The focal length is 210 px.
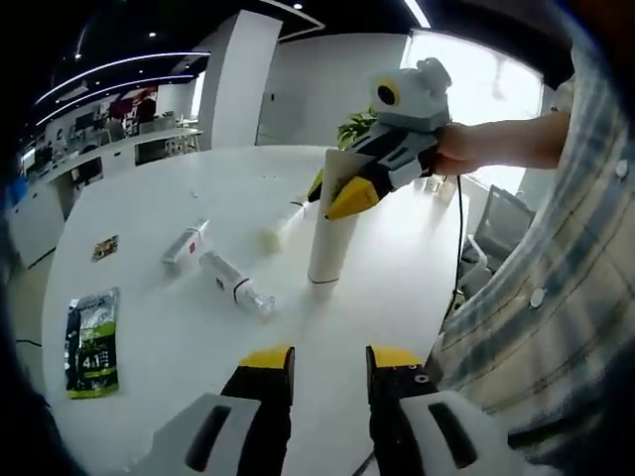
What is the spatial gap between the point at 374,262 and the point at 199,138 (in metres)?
3.01

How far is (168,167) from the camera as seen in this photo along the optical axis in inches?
23.73

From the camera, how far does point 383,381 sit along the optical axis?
0.229ft

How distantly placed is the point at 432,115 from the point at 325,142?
2.78m

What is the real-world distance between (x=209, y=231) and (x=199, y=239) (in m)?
0.04

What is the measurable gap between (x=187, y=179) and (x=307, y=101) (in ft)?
8.96

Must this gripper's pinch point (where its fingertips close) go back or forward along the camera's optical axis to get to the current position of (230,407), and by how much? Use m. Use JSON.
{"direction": "back", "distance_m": 0.076}

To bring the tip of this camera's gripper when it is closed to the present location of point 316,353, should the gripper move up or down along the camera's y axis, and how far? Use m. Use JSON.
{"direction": "down", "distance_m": 0.060}

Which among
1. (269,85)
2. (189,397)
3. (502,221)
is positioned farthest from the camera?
(269,85)

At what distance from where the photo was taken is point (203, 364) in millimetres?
162

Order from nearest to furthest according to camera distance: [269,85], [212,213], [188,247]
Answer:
[188,247] → [212,213] → [269,85]

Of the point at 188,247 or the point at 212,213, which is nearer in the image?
the point at 188,247

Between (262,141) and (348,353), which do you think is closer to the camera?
(348,353)

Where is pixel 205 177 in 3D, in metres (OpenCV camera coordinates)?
(-0.383, -0.235, 0.556)

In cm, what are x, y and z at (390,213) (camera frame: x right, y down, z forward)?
(18.5, -10.8, 58.0)

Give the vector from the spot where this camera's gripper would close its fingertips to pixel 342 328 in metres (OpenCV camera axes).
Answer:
(0.022, 0.044, 0.117)

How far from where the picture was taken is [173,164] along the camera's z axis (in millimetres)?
639

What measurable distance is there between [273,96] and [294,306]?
3.65 meters

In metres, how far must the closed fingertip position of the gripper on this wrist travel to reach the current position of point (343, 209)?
0.11

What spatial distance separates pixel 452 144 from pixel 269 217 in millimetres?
355

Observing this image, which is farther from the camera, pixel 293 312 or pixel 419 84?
pixel 293 312

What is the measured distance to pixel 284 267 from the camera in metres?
0.31

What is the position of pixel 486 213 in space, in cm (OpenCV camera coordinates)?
(87.6, -20.4, 88.9)

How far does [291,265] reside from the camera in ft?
1.03

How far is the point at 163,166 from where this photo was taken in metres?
0.61

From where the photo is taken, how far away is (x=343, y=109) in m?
2.24

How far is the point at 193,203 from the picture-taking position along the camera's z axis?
0.41m
